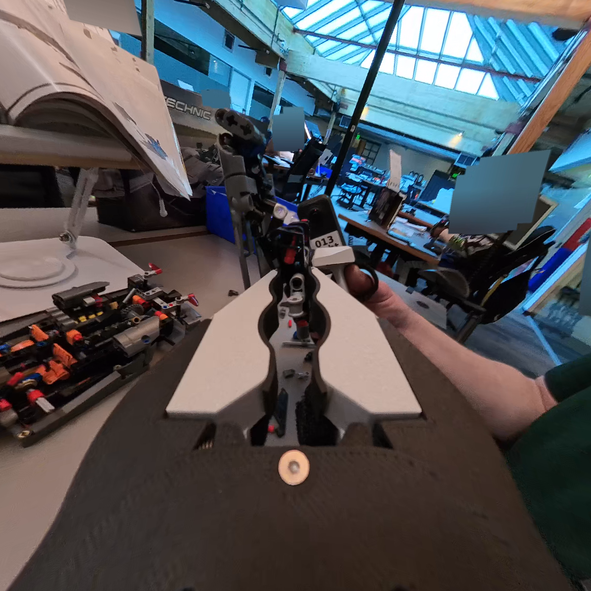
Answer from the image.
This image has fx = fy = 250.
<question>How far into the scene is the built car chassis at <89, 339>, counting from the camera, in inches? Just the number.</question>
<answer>9.3</answer>
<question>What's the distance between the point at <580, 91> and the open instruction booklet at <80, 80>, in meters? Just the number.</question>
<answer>6.926</answer>
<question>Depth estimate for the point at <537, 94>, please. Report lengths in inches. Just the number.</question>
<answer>155.2</answer>
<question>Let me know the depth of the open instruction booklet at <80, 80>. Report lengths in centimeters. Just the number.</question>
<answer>21.9</answer>
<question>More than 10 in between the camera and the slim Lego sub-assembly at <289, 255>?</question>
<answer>no</answer>
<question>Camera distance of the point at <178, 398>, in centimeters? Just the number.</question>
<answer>6.6</answer>
